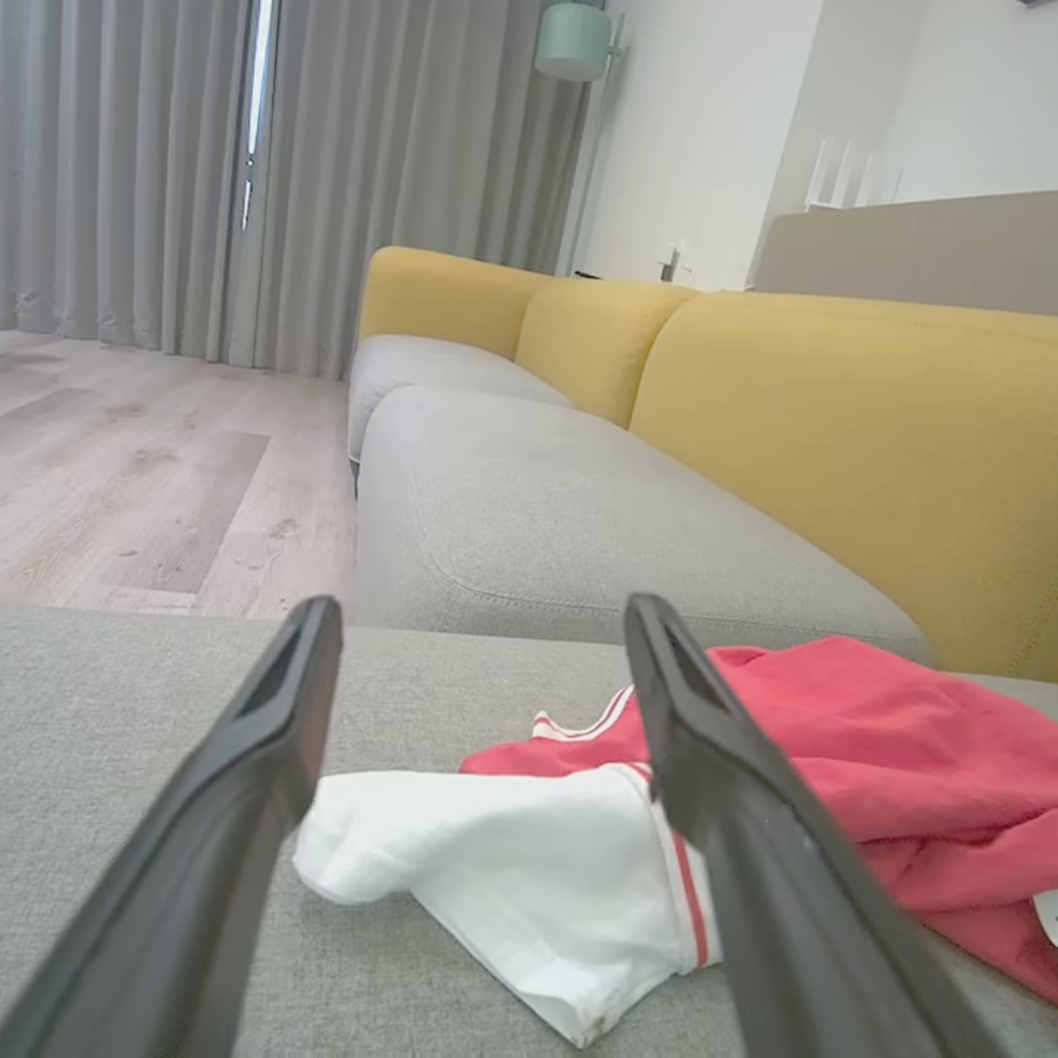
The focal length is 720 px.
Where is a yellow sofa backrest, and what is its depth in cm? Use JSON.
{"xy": [1048, 472], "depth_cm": 70.0}
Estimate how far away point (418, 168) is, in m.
3.276
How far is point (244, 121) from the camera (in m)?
3.095
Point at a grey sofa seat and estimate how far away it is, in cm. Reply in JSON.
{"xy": [532, 516], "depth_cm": 76.2}
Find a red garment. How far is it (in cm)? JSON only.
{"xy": [997, 813], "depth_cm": 26.1}
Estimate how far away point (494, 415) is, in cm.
127.4
